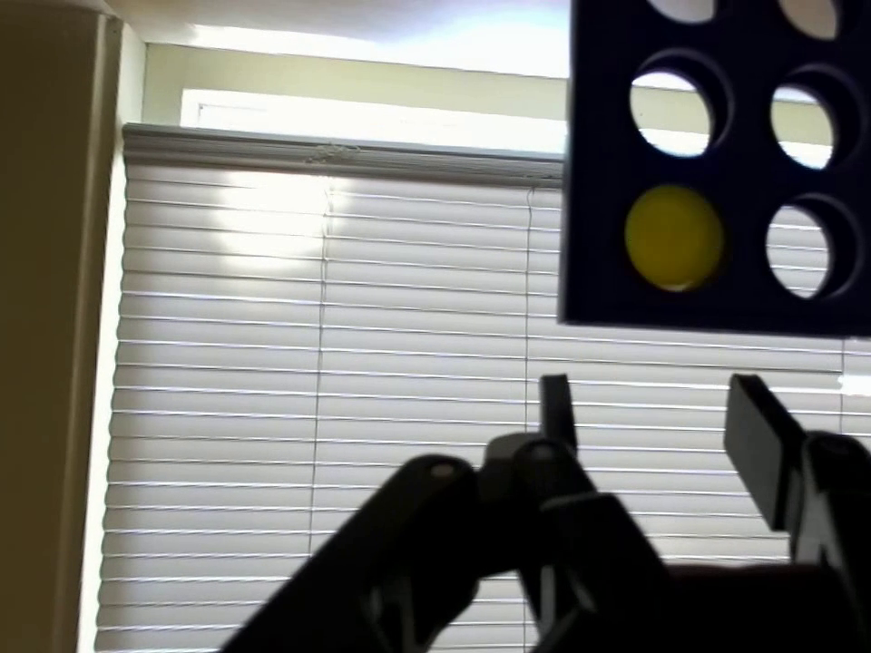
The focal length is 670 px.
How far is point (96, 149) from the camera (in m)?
0.574
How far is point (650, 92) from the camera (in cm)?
68.6
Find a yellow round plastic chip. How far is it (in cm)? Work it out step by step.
Pixel: (672, 220)
Opposite edges: (636, 200), (710, 274)
Span in pixels = √((710 − 636)² + (274 − 200)²) = 105 px
True span ≈ 2.5 cm
Depth = focal length × true span / span in pixels = 670 × 2.5 / 105 = 16.0 cm
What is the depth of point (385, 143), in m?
0.620
